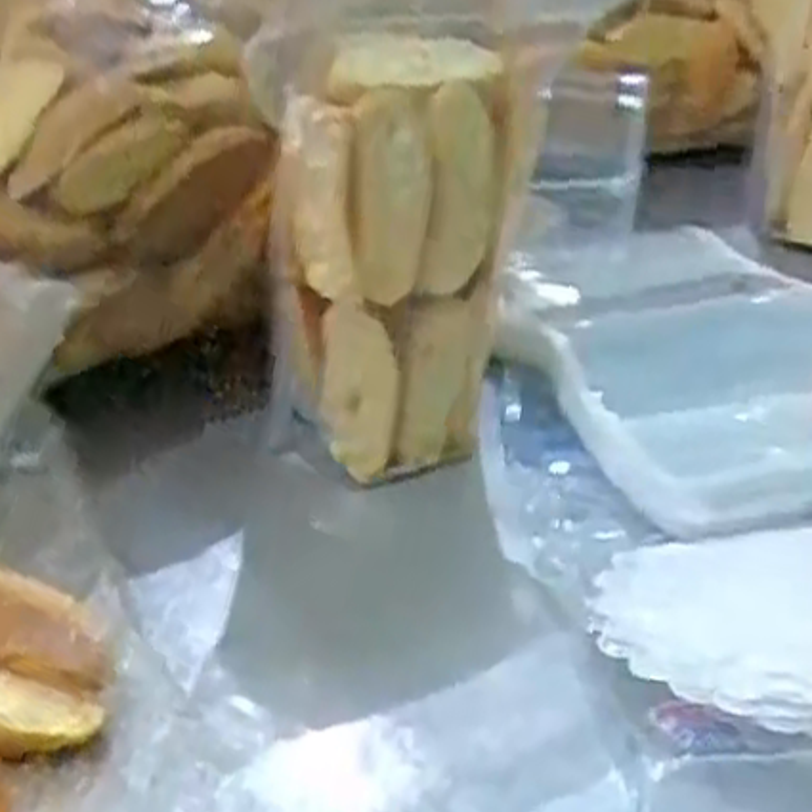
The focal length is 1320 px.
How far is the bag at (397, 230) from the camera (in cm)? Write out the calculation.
Endpoints: (412, 35), (362, 482)
True size ≈ 22.0 cm
Apparent size = √((412 - 362)² + (482 - 35)²) = 450 px
Depth = focal length · true size / apparent size = 1320 · 22.0 / 450 = 64.5 cm
